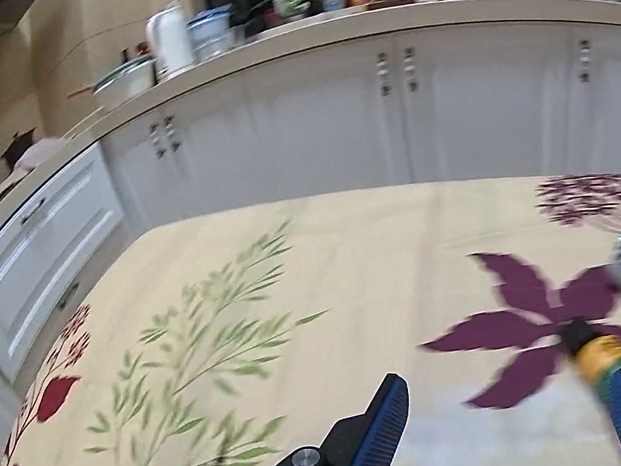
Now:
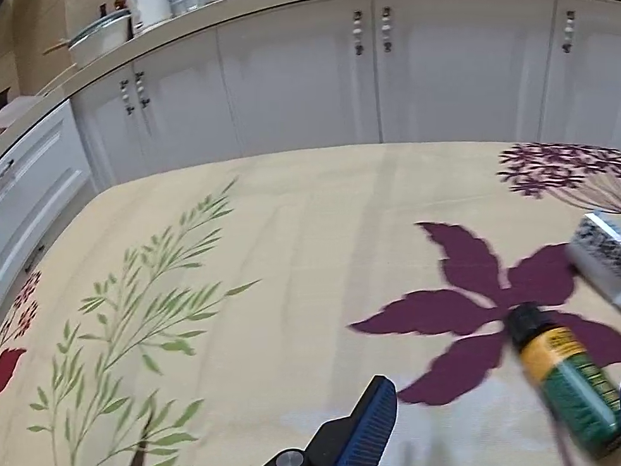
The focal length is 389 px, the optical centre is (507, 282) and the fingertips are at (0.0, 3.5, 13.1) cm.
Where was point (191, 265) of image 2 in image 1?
[257, 298]
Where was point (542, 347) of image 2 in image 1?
[595, 352]
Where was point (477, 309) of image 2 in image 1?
[533, 326]
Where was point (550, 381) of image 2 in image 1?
[604, 381]
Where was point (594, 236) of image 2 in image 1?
out of view
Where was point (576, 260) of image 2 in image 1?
[615, 279]
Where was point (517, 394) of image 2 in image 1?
[575, 395]
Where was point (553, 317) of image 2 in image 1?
[600, 329]
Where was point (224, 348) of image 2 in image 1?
[299, 370]
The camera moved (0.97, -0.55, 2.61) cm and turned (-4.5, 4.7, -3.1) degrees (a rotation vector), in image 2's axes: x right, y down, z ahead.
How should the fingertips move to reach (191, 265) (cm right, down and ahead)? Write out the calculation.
Same point in image 1: (257, 298)
Lens distortion: too large to triangulate
Depth: about 18.7 cm
Right of the camera: about -20.2 cm
Down from the camera: about -1.1 cm
Offset = (right, down, depth) - fingertips = (-20.2, -1.1, 18.7) - (0.0, 3.5, 13.1) = (-20.2, -4.6, 5.6) cm
Between the fingers? no
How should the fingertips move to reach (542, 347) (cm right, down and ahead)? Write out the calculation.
Same point in image 1: (595, 352)
Lens distortion: small
Without the rotation = (595, 352) rotated by (4.5, -4.7, 3.1) degrees = (558, 324)
Parallax in y = 324 - 347 = -23 px
Pixels from centre = 324 - 282 = 42 px
Depth = (focal length * move down - pixels from centre * move ahead) / parallax = (389 * (-0.55) - 42 * 2.61) / (-23) = (-213.95 - 109.62) / (-23) = -323.57 / (-23) = 14.1 cm
Right of the camera = (x - centre x) * depth / focal length = (542 - 507) * 14.1 / 389 = 1.3 cm
Down from the camera = (y - centre y) * depth / focal length = (347 - 282) * 14.1 / 389 = 2.4 cm
Offset = (right, down, depth) - fingertips = (1.3, 2.4, 14.1) - (0.0, 3.5, 13.1) = (1.3, -1.1, 1.0) cm
Between the fingers? maybe
